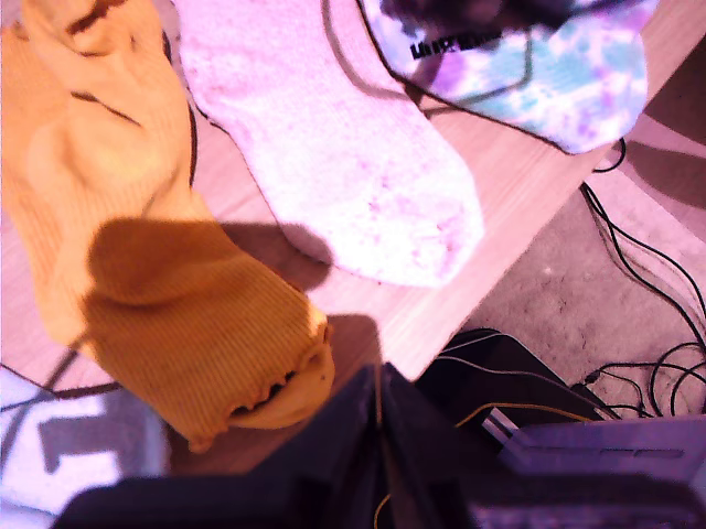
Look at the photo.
The estimated depth of the point at (228, 241) from the camera is 21.8 centimetres.
The orange sock at (132, 254) sits 19.8 centimetres from the camera.
From the lens, the point at (117, 342) is about 18.8 centimetres away.
From the viewpoint of this photo, the point at (419, 447) is 8.7 centimetres away.
The distance between the lens and the point at (677, 335) is 107.5 centimetres.
The orange sock at (132, 254) and the point at (29, 302) are 5.3 centimetres apart.
Measured from the camera, the point at (68, 433) is 18.6 centimetres away.
